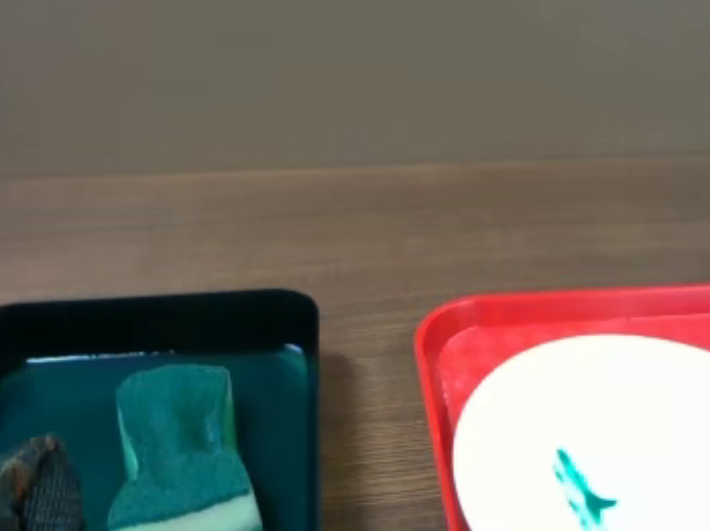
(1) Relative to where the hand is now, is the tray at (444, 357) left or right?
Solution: The answer is right.
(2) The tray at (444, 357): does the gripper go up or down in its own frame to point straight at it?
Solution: It's down.
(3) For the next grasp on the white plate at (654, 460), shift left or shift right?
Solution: For the white plate at (654, 460), it's right.
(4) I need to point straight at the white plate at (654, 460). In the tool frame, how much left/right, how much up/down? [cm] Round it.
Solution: Shift 11 centimetres right and 16 centimetres down.
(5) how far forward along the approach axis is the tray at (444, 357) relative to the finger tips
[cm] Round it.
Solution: Close to 24 centimetres.
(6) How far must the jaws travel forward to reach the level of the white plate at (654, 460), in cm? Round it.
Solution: About 16 centimetres along the axis.
